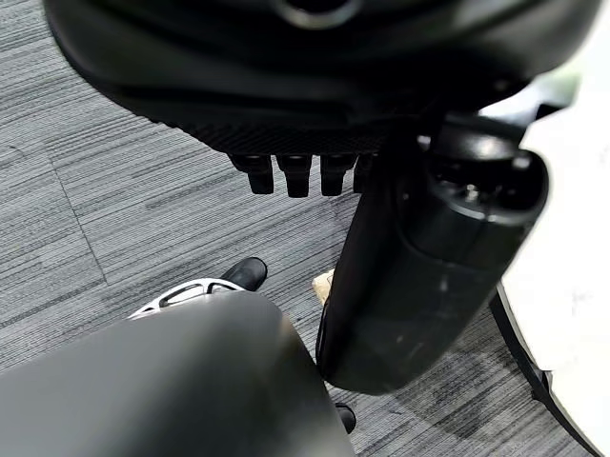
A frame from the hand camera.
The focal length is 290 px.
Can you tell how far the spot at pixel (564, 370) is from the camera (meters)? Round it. 0.30 m.
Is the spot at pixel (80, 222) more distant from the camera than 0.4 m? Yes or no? Yes.
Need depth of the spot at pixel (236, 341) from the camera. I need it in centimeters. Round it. 13 cm.
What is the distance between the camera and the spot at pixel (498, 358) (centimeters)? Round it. 70 cm.
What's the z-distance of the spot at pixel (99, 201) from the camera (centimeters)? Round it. 59 cm.
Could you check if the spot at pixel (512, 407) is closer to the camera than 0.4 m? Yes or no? No.
